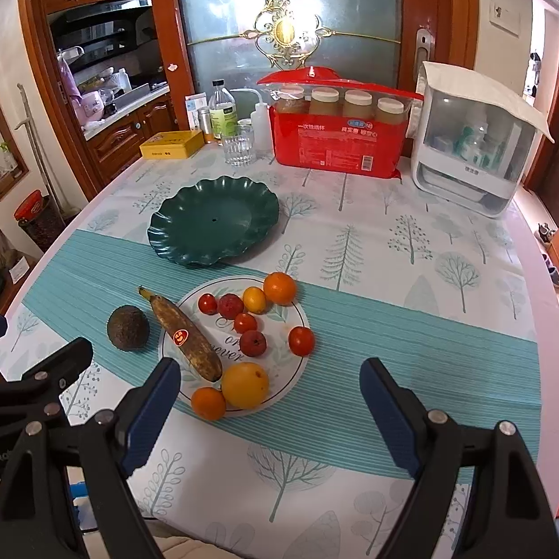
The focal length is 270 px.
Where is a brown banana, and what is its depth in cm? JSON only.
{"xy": [186, 335], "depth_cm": 32.4}
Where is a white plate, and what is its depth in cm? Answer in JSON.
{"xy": [282, 365], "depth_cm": 32.8}
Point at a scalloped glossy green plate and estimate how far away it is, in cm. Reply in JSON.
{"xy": [211, 220], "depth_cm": 48.8}
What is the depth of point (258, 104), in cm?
56.9
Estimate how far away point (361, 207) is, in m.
0.49
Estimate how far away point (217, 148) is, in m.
0.69
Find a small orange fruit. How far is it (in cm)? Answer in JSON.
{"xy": [208, 403], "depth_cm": 27.5}
